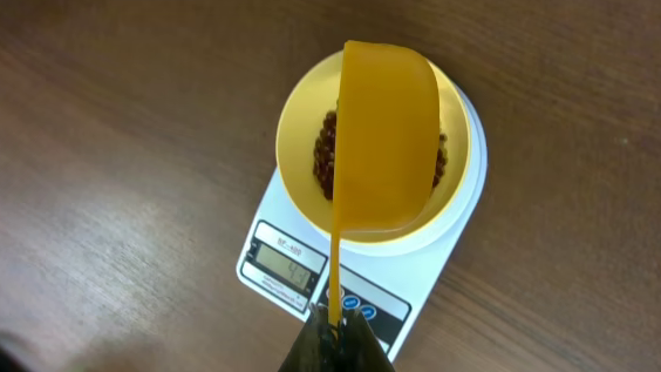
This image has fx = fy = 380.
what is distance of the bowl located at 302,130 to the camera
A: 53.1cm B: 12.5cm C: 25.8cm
C: 25.8cm
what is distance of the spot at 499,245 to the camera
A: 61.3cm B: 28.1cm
B: 28.1cm
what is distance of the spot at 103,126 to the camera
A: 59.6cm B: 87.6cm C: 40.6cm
C: 40.6cm
